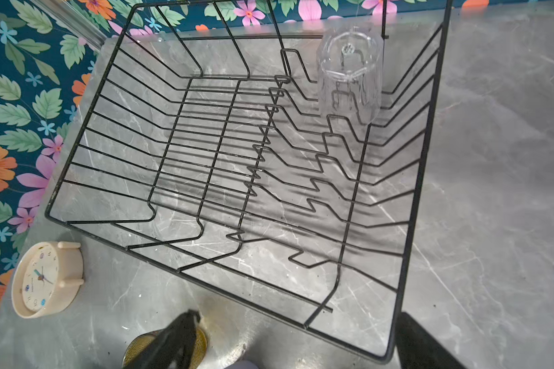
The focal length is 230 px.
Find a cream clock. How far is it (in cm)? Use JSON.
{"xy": [46, 283], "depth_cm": 41.0}
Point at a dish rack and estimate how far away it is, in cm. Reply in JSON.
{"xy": [262, 198], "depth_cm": 34.9}
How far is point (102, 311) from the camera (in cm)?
39.5
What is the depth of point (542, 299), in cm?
23.3
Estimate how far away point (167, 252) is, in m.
0.382
